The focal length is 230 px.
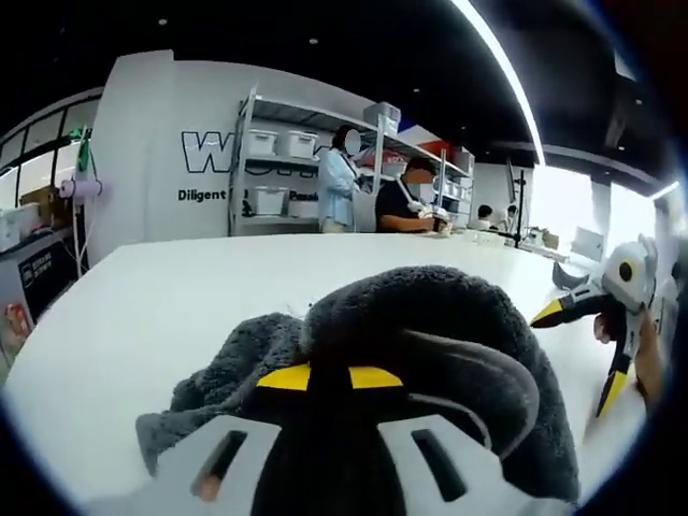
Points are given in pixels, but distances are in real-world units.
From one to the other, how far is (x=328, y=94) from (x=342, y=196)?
1.991m

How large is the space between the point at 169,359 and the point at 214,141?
2487mm

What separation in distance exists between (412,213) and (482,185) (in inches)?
200.74

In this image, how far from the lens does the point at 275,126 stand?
2203 millimetres

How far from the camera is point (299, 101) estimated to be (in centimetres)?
231.1

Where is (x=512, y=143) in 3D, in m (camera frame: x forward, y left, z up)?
(3.558, -4.087, 2.733)

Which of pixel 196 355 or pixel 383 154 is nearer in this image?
pixel 196 355

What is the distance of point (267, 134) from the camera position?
68.27 inches

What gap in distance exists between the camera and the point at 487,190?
477.2cm

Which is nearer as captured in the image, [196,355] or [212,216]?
[196,355]

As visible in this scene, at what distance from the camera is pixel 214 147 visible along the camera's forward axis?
6.350 feet

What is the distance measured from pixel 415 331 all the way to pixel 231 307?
27.7 cm

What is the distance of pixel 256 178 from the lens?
231.8cm

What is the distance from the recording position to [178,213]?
189.9 cm

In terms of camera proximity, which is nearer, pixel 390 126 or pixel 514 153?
pixel 390 126

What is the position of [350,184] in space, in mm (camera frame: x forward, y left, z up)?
(1687, -105, 590)

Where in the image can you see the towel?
[430,344]

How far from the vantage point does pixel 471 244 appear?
118.8 centimetres
